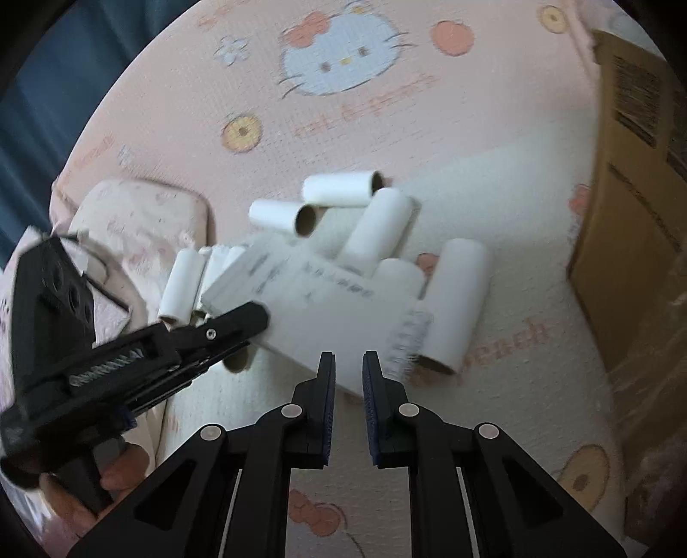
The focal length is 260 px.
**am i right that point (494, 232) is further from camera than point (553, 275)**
Yep

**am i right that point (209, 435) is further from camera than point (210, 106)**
Nope

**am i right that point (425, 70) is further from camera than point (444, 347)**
Yep

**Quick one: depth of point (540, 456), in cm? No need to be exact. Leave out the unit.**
11

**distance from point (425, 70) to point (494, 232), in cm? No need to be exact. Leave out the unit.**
29

